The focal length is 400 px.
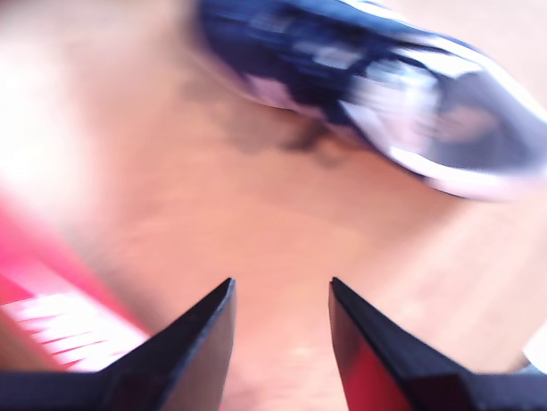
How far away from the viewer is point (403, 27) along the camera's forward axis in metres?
0.223

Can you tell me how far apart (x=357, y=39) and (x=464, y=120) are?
9.5 centimetres

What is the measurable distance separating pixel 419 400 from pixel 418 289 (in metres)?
0.253

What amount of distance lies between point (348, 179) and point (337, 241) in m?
0.048

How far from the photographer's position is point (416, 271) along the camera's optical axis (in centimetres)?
30.5

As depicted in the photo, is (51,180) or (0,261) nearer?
(0,261)

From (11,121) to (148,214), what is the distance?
139 mm

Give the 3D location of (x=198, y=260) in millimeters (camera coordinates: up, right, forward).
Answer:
(-43, -59, 319)

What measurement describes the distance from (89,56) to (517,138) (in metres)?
0.314

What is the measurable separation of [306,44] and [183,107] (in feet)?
0.413

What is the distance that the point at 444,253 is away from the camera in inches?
11.94

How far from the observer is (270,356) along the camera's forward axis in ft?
1.035

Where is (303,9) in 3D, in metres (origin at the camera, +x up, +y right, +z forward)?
(0.113, 0.017, 0.235)

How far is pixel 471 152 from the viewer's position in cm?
25.9

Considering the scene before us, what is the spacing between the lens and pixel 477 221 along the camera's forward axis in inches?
11.84

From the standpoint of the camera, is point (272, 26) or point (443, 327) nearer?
point (272, 26)

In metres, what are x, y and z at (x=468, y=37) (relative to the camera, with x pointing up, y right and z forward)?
(0.124, 0.144, 0.300)

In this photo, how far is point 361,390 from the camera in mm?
98

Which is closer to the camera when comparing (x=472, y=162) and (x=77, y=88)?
(x=472, y=162)

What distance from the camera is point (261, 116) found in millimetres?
314

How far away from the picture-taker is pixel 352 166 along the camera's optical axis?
0.308 m
